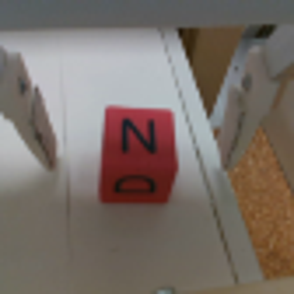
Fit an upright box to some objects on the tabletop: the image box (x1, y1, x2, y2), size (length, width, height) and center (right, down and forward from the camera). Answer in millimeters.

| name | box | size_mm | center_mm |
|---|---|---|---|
| red letter cube | [98, 105, 178, 203] | [36, 34, 35] | [-6, 6, 184] |

